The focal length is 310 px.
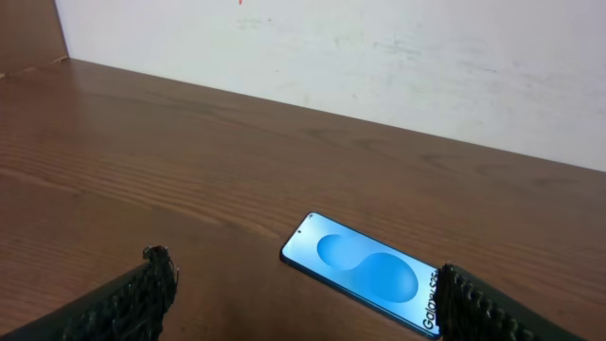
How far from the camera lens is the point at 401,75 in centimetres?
54.6

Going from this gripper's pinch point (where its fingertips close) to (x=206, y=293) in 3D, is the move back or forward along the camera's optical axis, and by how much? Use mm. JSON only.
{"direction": "forward", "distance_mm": 162}

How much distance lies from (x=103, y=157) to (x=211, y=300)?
248 millimetres

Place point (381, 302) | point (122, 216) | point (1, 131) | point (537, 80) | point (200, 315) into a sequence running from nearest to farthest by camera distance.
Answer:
point (200, 315)
point (381, 302)
point (122, 216)
point (1, 131)
point (537, 80)

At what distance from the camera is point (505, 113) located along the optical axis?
1.845 feet

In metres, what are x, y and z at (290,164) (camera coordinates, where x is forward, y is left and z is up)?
(0.436, 0.021, 0.009)

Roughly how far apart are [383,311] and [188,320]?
0.16m

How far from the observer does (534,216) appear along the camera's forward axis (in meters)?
0.43

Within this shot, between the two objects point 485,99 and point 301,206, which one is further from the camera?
point 485,99

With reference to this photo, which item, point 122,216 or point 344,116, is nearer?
point 122,216

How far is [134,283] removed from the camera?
0.258ft

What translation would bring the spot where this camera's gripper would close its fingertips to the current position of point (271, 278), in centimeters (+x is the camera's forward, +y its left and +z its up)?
(18.4, 3.0, -6.4)

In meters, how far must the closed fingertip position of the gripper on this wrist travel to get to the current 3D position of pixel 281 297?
0.19

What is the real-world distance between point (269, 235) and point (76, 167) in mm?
244

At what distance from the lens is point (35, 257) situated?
257 millimetres

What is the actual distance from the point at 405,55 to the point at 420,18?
0.06 meters

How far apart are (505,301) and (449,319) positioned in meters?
0.02

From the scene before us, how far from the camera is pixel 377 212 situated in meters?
0.38

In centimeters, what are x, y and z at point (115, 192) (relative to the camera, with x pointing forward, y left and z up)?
(33.3, 20.6, -2.4)

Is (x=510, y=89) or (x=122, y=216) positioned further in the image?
(x=510, y=89)

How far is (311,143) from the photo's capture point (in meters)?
0.49

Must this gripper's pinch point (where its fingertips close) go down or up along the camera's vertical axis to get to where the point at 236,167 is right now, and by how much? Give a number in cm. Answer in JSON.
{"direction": "up", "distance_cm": 3.9}

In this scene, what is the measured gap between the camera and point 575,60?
1.664 feet

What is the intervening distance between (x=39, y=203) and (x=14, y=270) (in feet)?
0.27

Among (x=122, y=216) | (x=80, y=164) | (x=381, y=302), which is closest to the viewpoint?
(x=381, y=302)

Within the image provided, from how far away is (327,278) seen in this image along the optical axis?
28.1 centimetres

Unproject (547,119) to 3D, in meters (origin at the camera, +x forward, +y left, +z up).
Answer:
(0.561, -0.448, 0.094)
